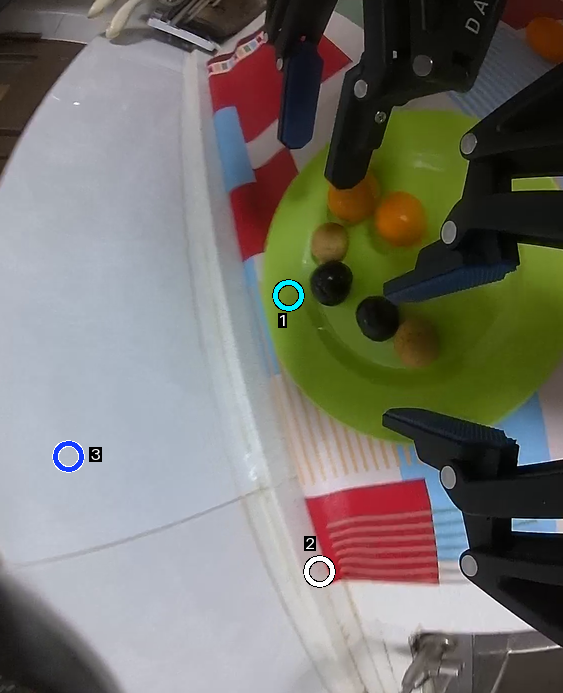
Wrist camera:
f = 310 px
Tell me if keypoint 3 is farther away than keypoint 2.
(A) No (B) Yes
(A) No
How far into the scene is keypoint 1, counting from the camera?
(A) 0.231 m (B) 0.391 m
(A) 0.231 m
